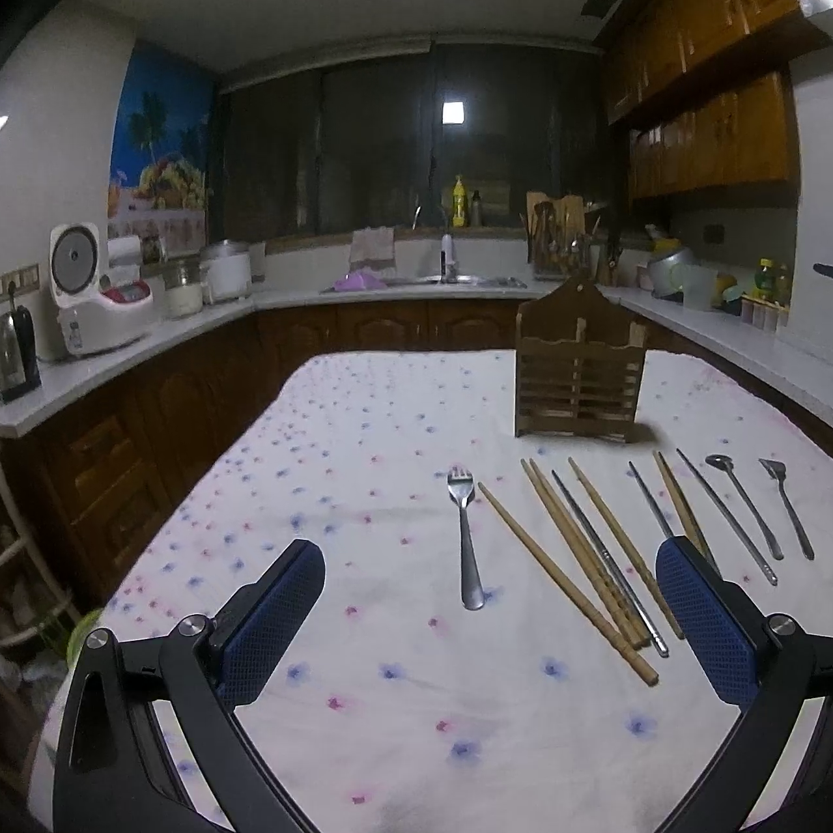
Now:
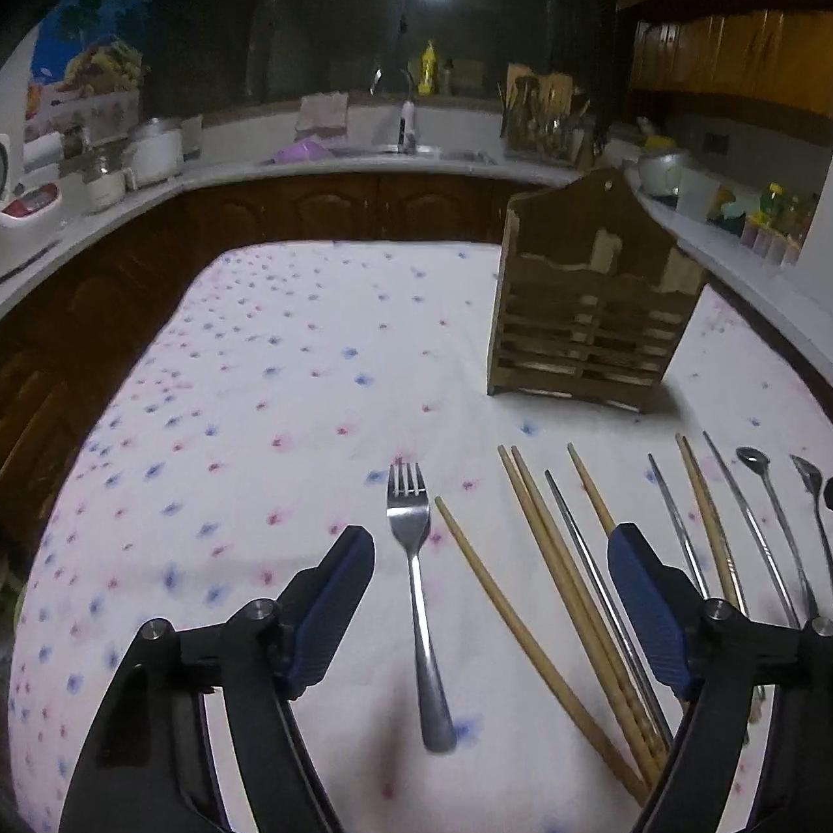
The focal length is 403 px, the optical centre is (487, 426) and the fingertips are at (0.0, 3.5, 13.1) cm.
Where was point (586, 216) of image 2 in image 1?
[568, 309]
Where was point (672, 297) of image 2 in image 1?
[628, 351]
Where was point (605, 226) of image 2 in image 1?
[580, 315]
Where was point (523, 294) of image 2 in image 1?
[529, 362]
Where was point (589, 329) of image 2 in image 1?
[577, 382]
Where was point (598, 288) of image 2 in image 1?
[576, 353]
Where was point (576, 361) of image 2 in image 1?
[572, 406]
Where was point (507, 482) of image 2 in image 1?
[526, 477]
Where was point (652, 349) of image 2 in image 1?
[624, 391]
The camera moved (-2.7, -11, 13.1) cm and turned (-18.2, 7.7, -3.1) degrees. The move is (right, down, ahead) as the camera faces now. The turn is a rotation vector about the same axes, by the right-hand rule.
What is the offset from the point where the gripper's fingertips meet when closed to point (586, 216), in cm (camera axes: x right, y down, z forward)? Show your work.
In image 1: (568, 309)
Lens distortion: too large to triangulate
Depth by eye ≈ 27.8 cm
Right of the camera ≈ 7.8 cm
Down from the camera ≈ -16.4 cm
From the fingertips = (right, down, depth) - fingertips = (7.8, -16.4, 27.8) - (0.0, 3.5, 13.1) = (7.8, -19.9, 14.7) cm
Between the fingers? no
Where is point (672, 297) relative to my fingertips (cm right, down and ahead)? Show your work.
In image 1: (628, 351)
Lens distortion: too large to triangulate
Depth by eye ≈ 25.7 cm
Right of the camera ≈ 13.3 cm
Down from the camera ≈ -9.2 cm
From the fingertips = (right, down, depth) - fingertips = (13.3, -9.2, 25.7) - (0.0, 3.5, 13.1) = (13.3, -12.7, 12.6) cm
Between the fingers? no
